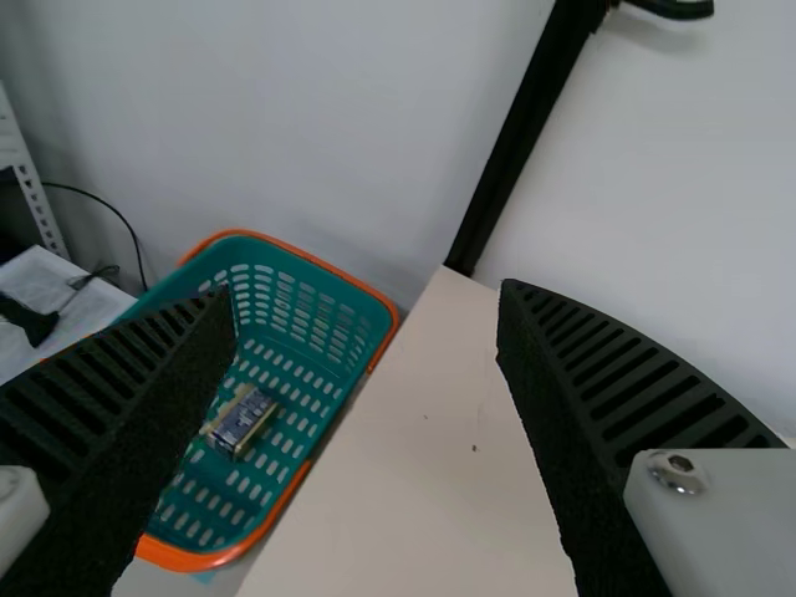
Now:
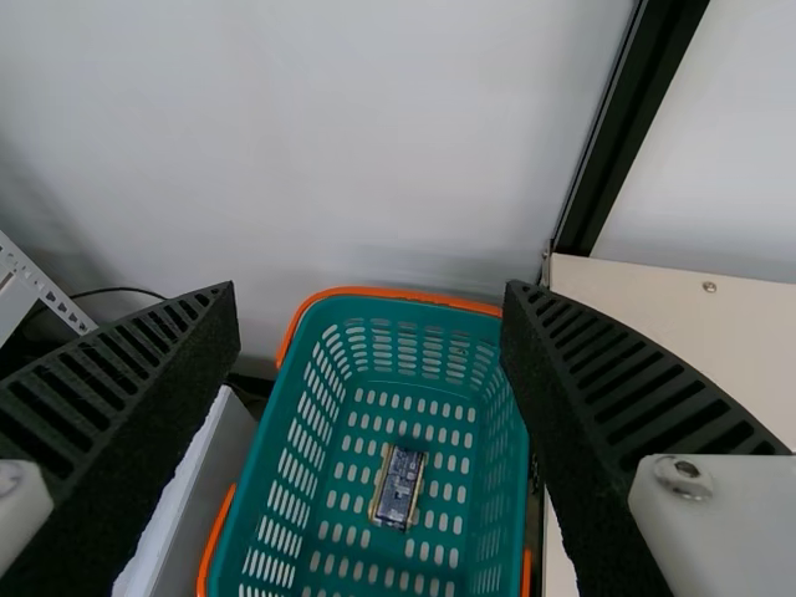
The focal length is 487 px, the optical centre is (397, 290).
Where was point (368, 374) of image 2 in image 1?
[264, 329]
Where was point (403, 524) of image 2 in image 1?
[232, 447]
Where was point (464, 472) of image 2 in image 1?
[309, 435]
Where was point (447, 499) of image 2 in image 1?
[284, 451]
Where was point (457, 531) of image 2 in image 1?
[279, 479]
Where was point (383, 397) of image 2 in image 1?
[269, 353]
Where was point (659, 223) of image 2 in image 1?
[537, 273]
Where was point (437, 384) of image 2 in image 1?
[319, 358]
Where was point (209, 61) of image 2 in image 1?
[223, 18]
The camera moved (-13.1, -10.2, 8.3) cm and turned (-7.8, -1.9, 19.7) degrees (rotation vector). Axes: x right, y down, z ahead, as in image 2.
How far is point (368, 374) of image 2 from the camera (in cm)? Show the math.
In image 1: (264, 329)
Lens distortion: small
Corrected for the turn = (264, 329) rotated by (7.8, 1.9, -19.7) degrees = (291, 303)
Parallax in x = 291 - 368 = -77 px
Pixels from centre = 291 - 397 = -106 px
Depth = (focal length × move right - pixels from centre × move ahead) / parallax = (487 × (-13.1) - (-106) × 8.3) / (-77) = (-6379.7 - (-879.8)) / (-77) = -5499.9 / (-77) = 71.4 cm
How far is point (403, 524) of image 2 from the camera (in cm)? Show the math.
In image 1: (232, 447)
Lens distortion: small
Corrected for the turn = (232, 447) rotated by (7.8, 1.9, -19.7) degrees = (304, 418)
Parallax in y = 418 - 524 = -106 px
Pixels from centre = 418 - 290 = 128 px
Depth = (focal length × move down - pixels from centre × move ahead) / parallax = (487 × (-10.2) - 128 × 8.3) / (-106) = (-4967.4 - 1062.4) / (-106) = -6029.8 / (-106) = 56.9 cm
